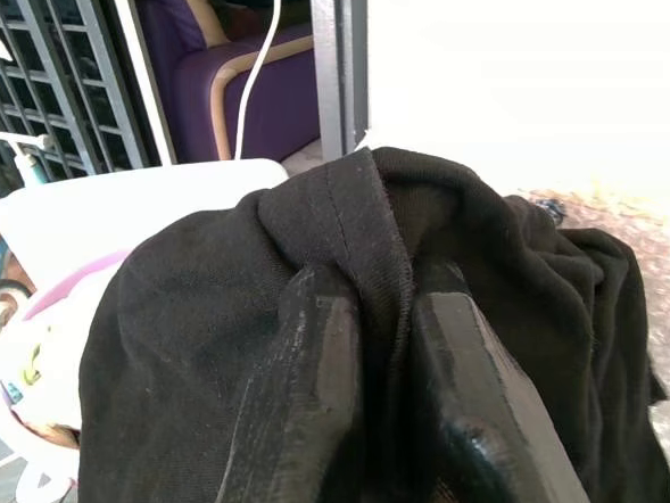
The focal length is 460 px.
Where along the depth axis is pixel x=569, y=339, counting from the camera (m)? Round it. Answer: around 0.11m
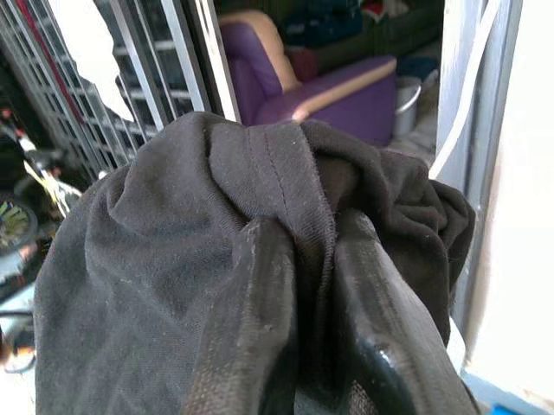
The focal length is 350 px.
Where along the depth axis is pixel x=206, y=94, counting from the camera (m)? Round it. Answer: around 1.01m
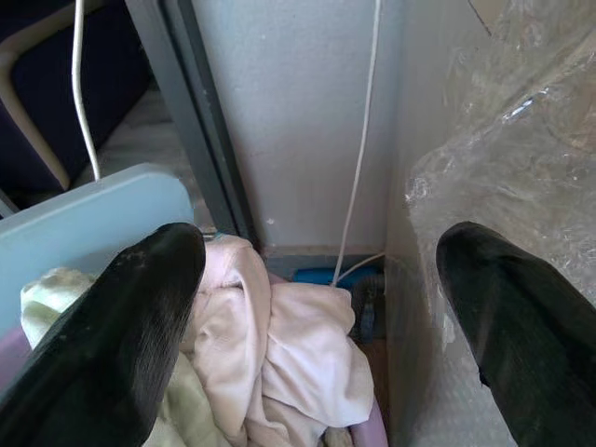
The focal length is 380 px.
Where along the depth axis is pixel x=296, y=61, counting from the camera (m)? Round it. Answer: around 0.66m
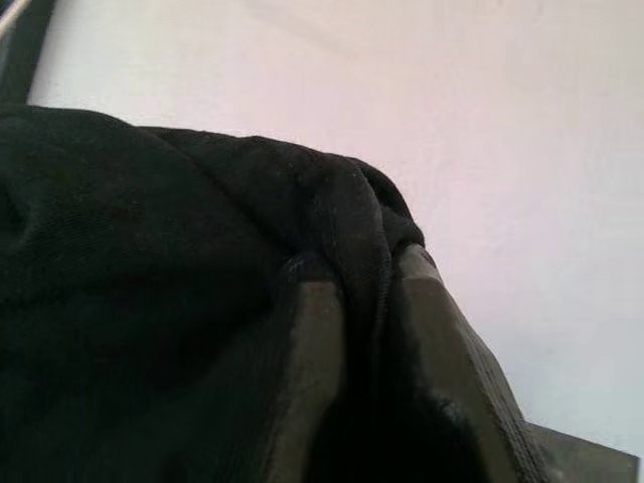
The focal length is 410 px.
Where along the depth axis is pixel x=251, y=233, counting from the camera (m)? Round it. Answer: around 0.10m
